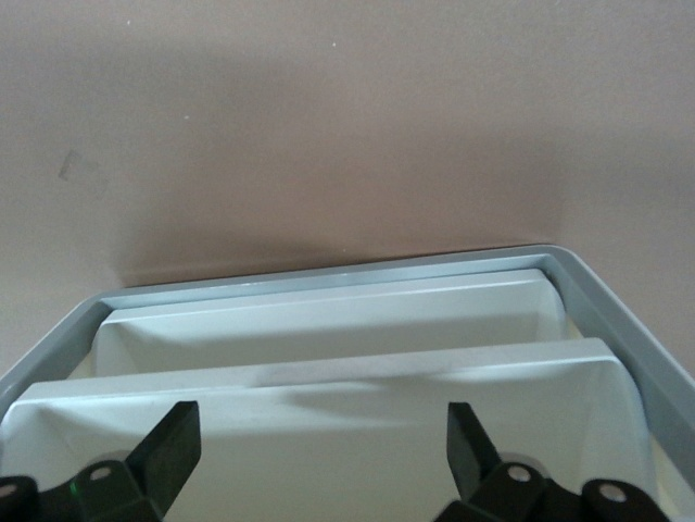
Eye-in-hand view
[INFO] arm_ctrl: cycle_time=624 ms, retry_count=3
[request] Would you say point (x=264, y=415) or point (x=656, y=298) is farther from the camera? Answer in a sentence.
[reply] The more distant is point (x=656, y=298).
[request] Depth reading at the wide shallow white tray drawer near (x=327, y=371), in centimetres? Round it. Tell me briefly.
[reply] Roughly 17 centimetres from the viewpoint.
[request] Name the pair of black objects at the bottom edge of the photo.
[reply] They look like the fingers of a gripper.
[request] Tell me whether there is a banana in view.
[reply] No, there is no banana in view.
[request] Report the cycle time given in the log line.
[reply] The cycle time is 624 ms.
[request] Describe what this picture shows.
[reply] Two black gripper fingers are over white, open containers with a grey frame around them, against a plain brownish-beige surface.
